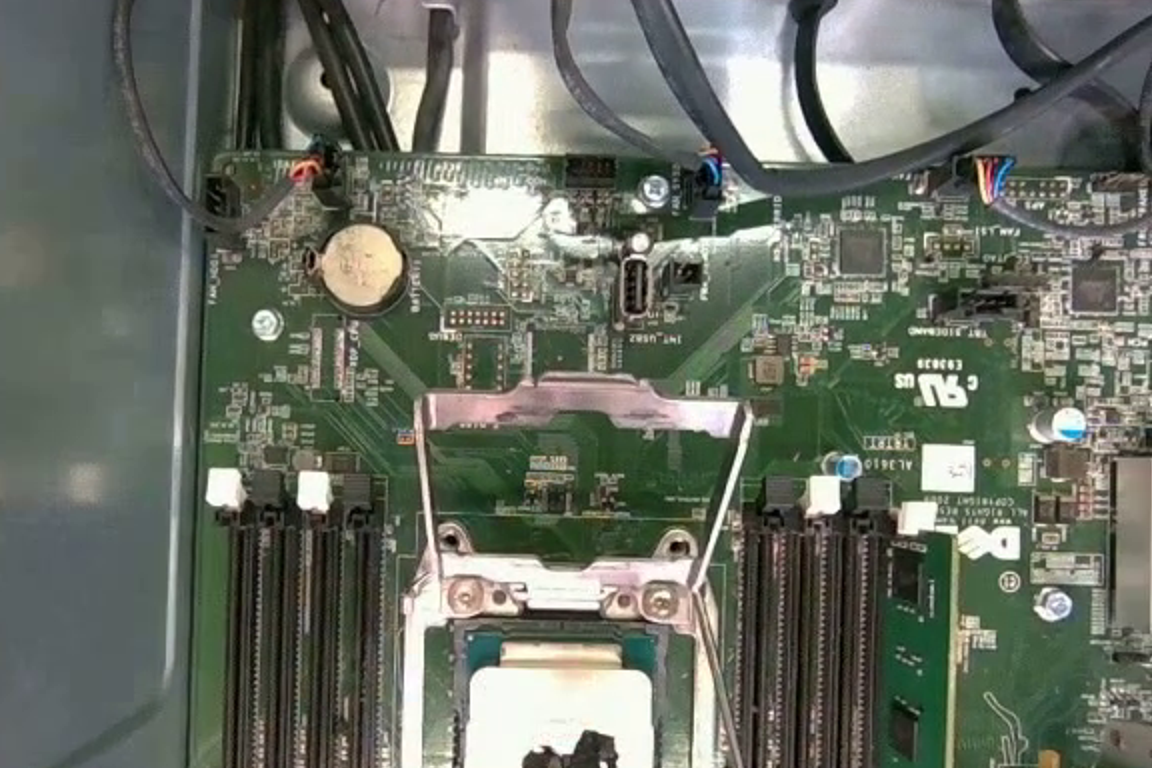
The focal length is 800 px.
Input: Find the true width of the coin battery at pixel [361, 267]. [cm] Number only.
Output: 2.3
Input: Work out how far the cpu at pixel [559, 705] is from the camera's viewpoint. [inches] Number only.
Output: 7.3
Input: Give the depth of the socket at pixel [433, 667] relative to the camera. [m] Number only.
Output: 0.193
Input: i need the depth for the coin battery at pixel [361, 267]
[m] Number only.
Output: 0.191
